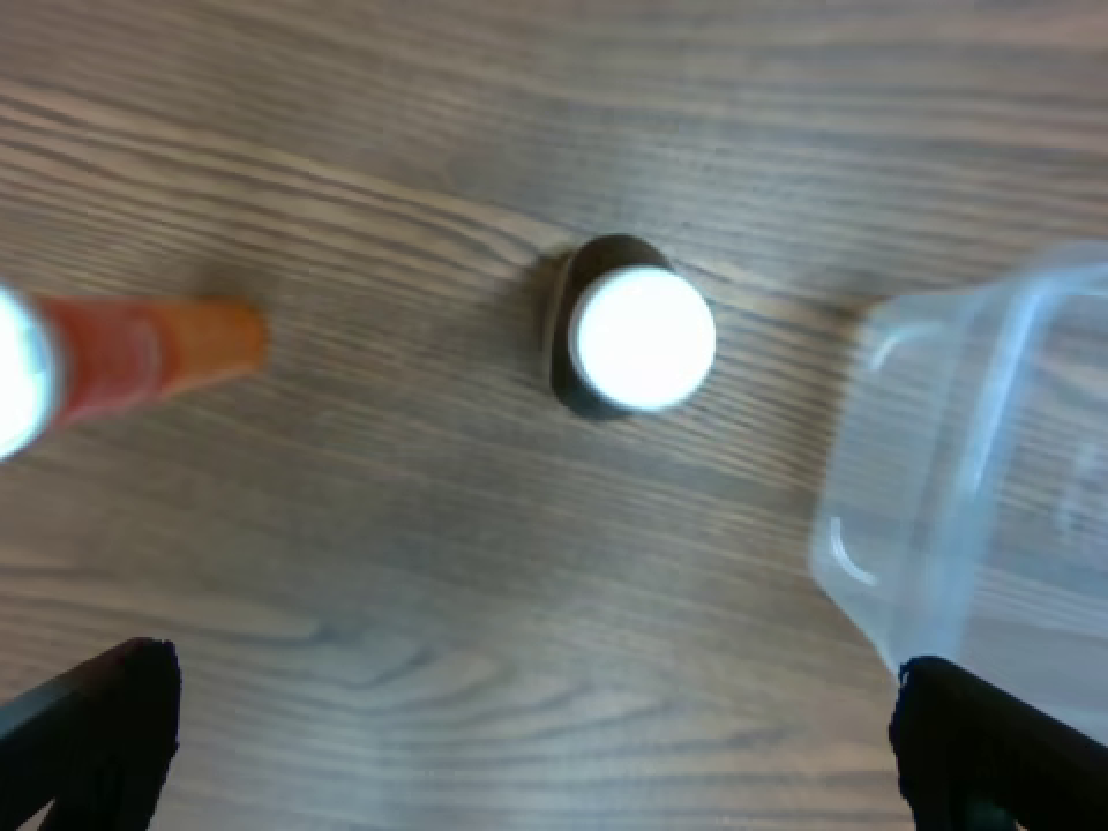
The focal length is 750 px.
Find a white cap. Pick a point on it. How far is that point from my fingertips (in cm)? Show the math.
Where the fingertips would meet: at (527, 683), depth ≈ 9.5 cm
White cap: at (640, 333), depth ≈ 15.6 cm
Ahead = object depth - fingertip depth = 15.6 - 9.5 = 6.1 cm
Right of the fingertips ≈ 2.3 cm
Down from the fingertips ≈ -5.1 cm
Distance = sqrt(ahead^2 + right^2 + down^2) = sqrt(6.1^2 + 2.3^2 + (-5.1)^2) = 8.3 cm
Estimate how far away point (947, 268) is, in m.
0.268
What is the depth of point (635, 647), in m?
0.284
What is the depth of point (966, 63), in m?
0.258
